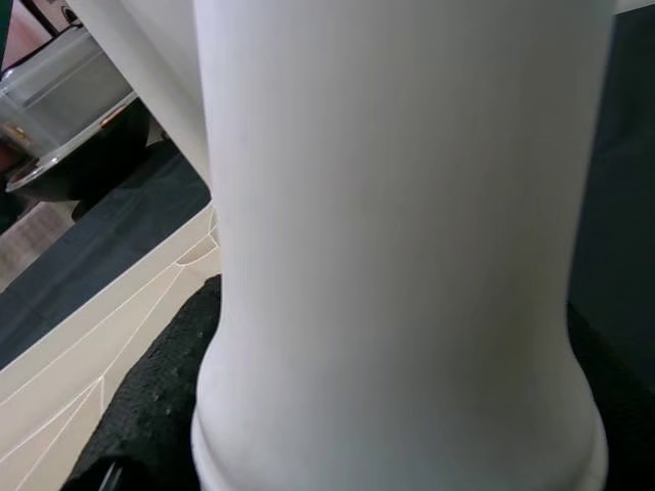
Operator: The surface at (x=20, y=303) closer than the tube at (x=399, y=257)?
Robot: no
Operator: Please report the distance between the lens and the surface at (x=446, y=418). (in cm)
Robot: The surface at (x=446, y=418) sits about 5.3 centimeters away.
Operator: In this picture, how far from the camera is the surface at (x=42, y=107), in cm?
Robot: About 75.3 centimeters.
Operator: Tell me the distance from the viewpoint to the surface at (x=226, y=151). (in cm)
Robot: I'd estimate 5.8 centimeters.
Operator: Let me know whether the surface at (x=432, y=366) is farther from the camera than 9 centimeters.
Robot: no
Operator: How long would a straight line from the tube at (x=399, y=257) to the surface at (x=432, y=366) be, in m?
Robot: Roughly 0.015 meters in a straight line.
